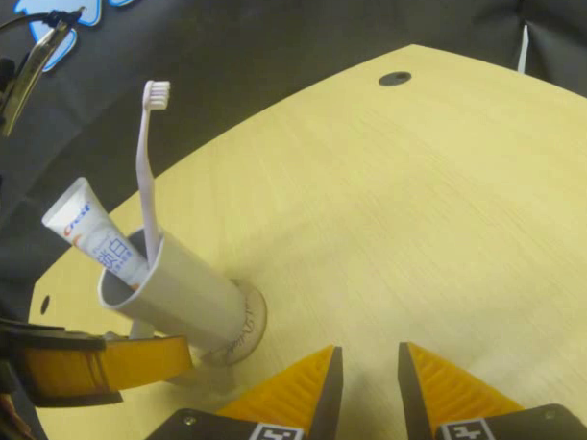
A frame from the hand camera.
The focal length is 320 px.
Prompt: Which is at a greater distance from the camera, pixel x=471, y=253 or the coaster at x=250, y=324?
Response: The coaster at x=250, y=324.

Prompt: Which is at a greater distance from the camera, pixel x=386, y=395 or pixel x=176, y=419?
Response: Pixel x=386, y=395.

Prompt: Which is at a greater distance from the camera, pixel x=457, y=132 or pixel x=208, y=368?
Response: Pixel x=457, y=132.

